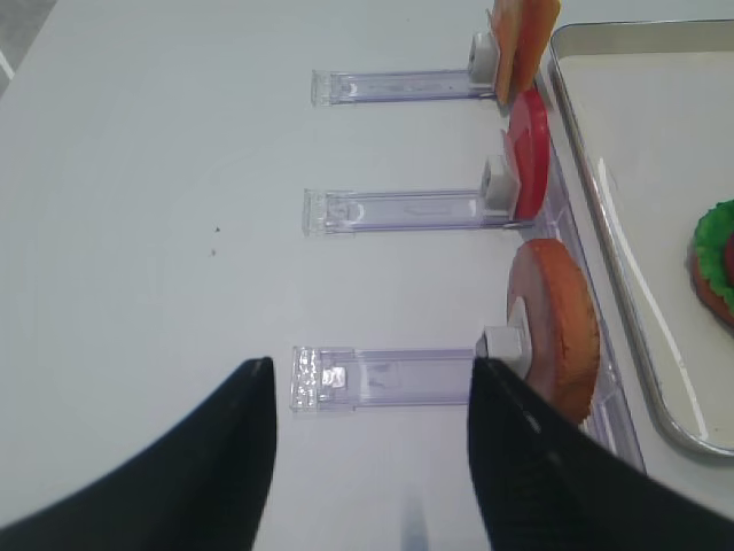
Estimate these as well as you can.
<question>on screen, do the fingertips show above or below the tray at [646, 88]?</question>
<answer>The fingertips appear below the tray at [646, 88] in the photo.</answer>
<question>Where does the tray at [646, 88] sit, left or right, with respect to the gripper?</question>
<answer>Hmm, right.</answer>
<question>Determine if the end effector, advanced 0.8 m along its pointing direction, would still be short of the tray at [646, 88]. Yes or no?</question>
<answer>no</answer>
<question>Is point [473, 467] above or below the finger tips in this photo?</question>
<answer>Point [473, 467] appears below the finger tips in the photo.</answer>
